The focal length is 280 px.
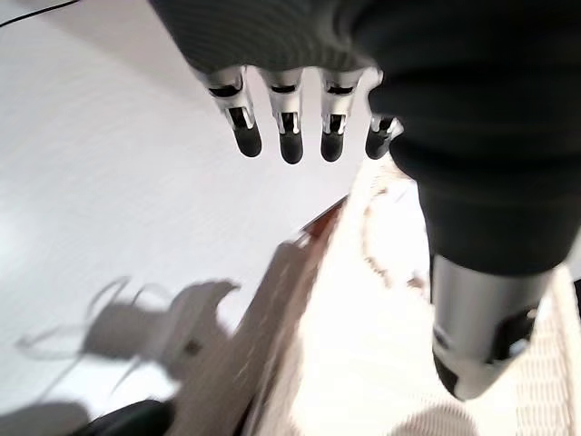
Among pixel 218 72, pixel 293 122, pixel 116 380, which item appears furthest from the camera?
pixel 116 380

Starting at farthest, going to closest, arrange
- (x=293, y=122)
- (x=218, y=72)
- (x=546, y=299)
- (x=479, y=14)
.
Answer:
(x=546, y=299)
(x=293, y=122)
(x=218, y=72)
(x=479, y=14)

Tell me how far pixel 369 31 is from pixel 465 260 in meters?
0.051

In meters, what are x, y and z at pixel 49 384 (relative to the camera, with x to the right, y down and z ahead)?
(-0.191, 0.116, 0.218)

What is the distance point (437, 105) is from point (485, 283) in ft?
0.136

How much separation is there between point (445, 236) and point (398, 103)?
0.101ft

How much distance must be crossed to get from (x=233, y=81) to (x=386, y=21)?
0.074 m

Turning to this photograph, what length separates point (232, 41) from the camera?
0.234ft

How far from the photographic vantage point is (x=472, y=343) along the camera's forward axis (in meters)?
0.077

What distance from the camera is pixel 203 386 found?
0.839 feet

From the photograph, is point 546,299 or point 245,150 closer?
point 245,150

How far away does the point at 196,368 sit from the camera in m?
0.259

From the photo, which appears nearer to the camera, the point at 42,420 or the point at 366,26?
the point at 366,26

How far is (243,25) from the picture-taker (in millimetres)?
65

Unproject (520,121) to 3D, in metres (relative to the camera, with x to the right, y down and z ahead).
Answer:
(0.035, -0.018, 0.045)

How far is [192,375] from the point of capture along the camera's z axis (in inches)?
10.07

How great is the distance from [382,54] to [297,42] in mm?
23

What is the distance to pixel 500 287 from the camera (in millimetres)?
64

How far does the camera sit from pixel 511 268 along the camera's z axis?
0.060 metres

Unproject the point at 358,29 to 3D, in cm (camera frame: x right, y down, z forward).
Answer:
(1.2, -3.9, 5.4)

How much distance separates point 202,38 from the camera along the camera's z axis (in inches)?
2.89

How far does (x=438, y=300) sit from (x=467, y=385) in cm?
3.3

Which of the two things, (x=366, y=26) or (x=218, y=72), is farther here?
(x=218, y=72)
